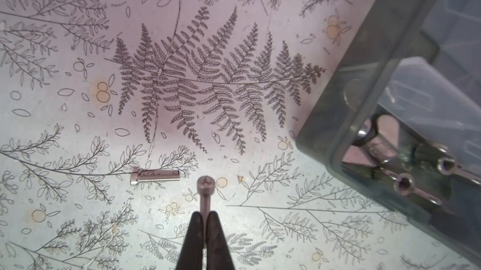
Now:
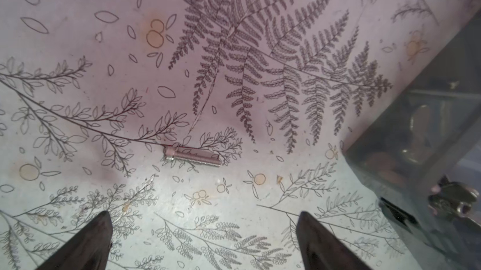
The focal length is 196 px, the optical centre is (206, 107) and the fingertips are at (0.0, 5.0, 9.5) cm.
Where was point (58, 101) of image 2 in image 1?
[47, 159]
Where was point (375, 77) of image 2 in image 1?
[304, 67]
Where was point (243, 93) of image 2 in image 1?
[184, 115]
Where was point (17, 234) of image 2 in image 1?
[40, 265]
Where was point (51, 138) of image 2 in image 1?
[48, 187]
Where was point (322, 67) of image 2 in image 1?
[248, 75]
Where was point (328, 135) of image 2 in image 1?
[275, 129]
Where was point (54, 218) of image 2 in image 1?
[63, 248]
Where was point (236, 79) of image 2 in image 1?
[174, 106]
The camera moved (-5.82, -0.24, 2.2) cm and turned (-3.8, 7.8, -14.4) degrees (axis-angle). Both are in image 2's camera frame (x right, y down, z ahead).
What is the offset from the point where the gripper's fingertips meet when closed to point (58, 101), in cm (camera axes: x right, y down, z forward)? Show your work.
Match in image 1: (47, 159)
Lens distortion: small
Without the rotation = (47, 159) rotated by (3.8, -7.8, 14.4) degrees = (-9, 102)
Disparity in x = -9 - 58 = -67 px
Pixels from centre = -9 - 206 = -215 px
Depth = (focal length · move right - pixels from centre · move ahead) / disparity = (196 · (-5.82) - (-215) · 2.2) / (-67) = (-1140.72 - (-473)) / (-67) = -667.72 / (-67) = 10.0 cm
Right of the camera = (x - centre x) · depth / focal length = (58 - 206) · 10.0 / 196 = -7.6 cm
Down from the camera = (y - centre y) · depth / focal length = (101 - 107) · 10.0 / 196 = -0.3 cm
Offset = (right, down, depth) - fingertips = (-7.6, -0.3, 10.0) - (0.0, 5.0, 9.5) = (-7.6, -5.3, 0.5) cm
Would closing now pinch that exact spot? no
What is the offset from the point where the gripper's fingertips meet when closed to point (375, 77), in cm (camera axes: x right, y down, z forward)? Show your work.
Match in image 1: (304, 67)
Lens distortion: small
Without the rotation = (304, 67) rotated by (3.8, -7.8, 14.4) degrees = (282, 78)
Disparity in x = 282 - 375 = -93 px
Pixels from centre = 282 - 206 = 76 px
Depth = (focal length · move right - pixels from centre · move ahead) / disparity = (196 · (-5.82) - 76 · 2.2) / (-93) = (-1140.72 - 167.2) / (-93) = -1307.92 / (-93) = 14.1 cm
Right of the camera ≈ 12.2 cm
Down from the camera ≈ -2.0 cm
Offset = (right, down, depth) - fingertips = (12.2, -2.0, 14.1) - (0.0, 5.0, 9.5) = (12.2, -7.0, 4.6) cm
Would closing now pinch that exact spot? no
